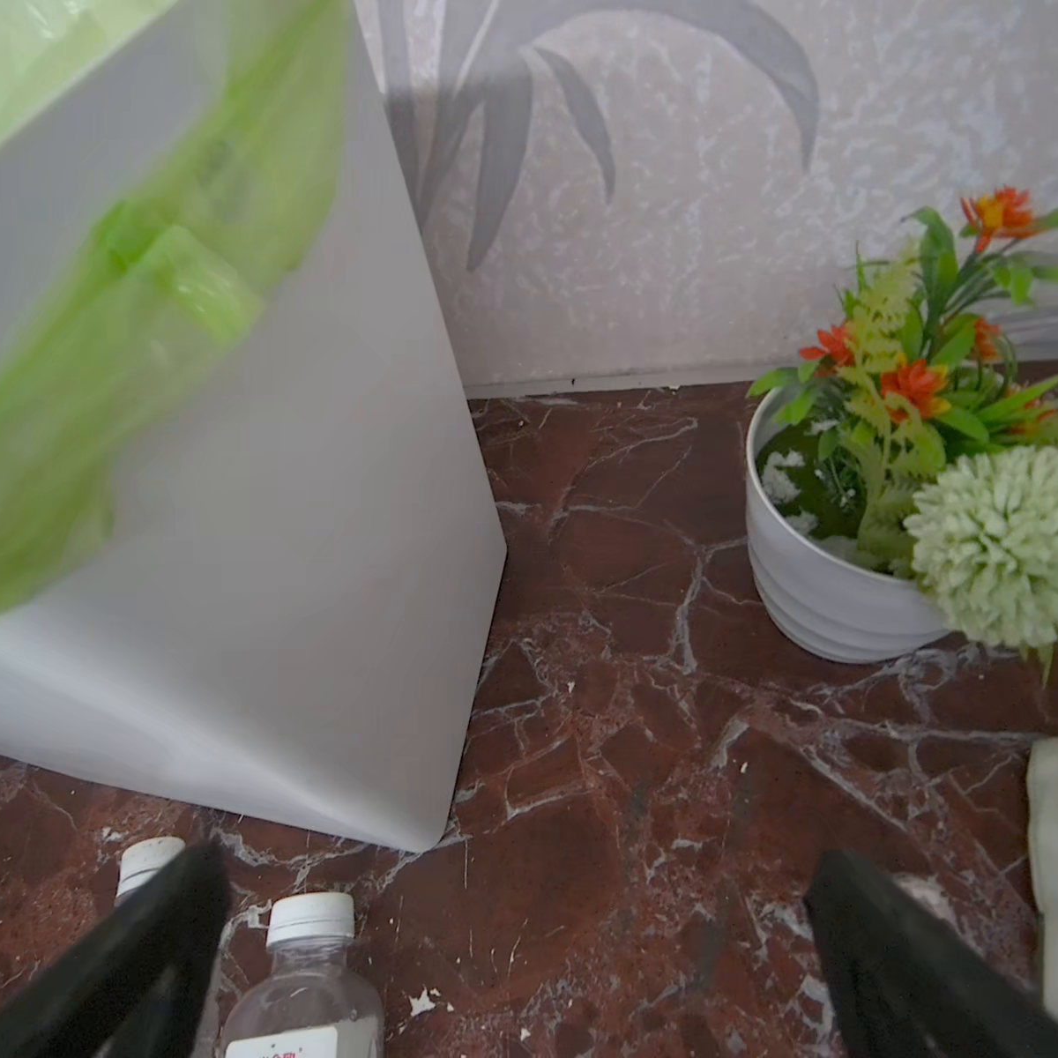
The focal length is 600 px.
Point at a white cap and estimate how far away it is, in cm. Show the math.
Pixel: (316, 912)
Edge pixels: (269, 920), (353, 913)
Span in the image = √((353 − 269)² + (920 − 913)²) = 84 px
Physical span ≈ 3.9 cm
Distance from the camera = focal length × physical span ÷ span in the image = 600 × 3.9 ÷ 84 = 27.9 cm
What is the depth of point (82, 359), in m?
0.102
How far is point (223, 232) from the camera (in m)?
0.131
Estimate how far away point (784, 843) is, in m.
0.294
